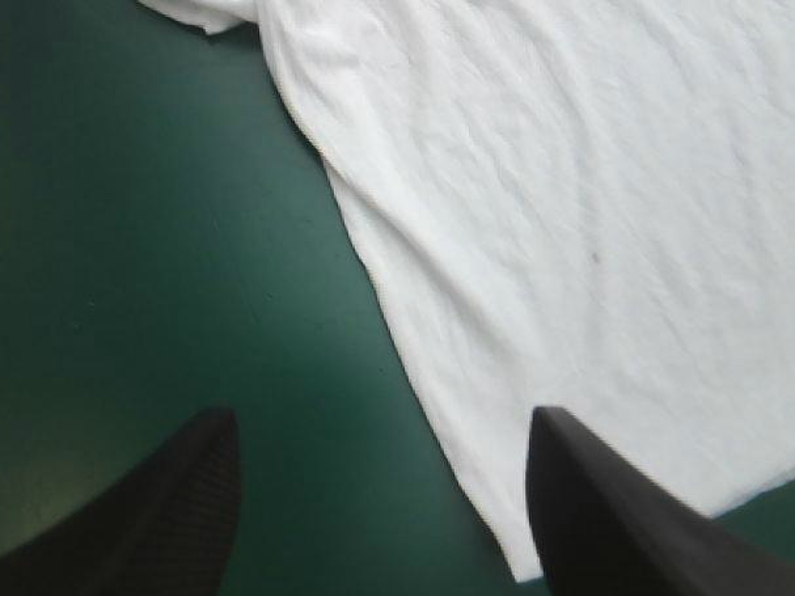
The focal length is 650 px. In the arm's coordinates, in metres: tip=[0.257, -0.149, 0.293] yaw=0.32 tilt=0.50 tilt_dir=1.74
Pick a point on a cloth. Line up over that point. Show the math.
Cloth: pixel (569, 182)
Where the gripper would land: (353, 400)
Gap right in the picture ≈ 0.121 m
Gap up in the picture ≈ 0.115 m
Picture right, in the arm's axes = (cos(yaw), sin(yaw)) = (cos(0.32), sin(0.32)) = (0.949, 0.315)
Picture up, in the arm's axes = (-sin(yaw), cos(yaw)) = (-0.315, 0.949)
Move = gap right × picture right + gap up × picture up = 0.121 × (0.949, 0.315) + 0.115 × (-0.315, 0.949) = (0.079, 0.147) m
Target = tip + move = (0.257, -0.149) + (0.079, 0.147) = (0.336, -0.002) m
Distance to move = √(0.079² + 0.147²) = 0.167 m
Lined up before the move (within 0.02 m)? 0.167 ≥ 0.02, so no
